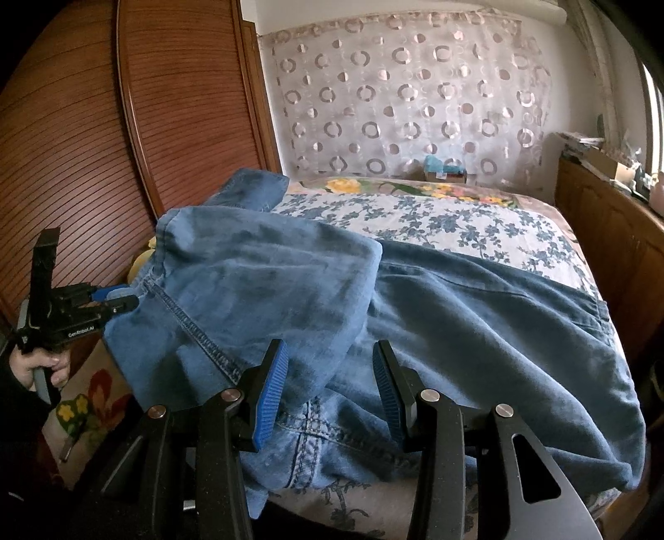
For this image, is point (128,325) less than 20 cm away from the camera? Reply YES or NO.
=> NO
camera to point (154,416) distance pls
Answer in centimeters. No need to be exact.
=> 6
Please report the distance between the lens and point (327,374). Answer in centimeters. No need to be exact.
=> 16
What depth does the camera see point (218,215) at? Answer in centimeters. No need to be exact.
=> 33
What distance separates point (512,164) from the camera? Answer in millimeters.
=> 1459
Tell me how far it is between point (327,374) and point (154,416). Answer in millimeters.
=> 118
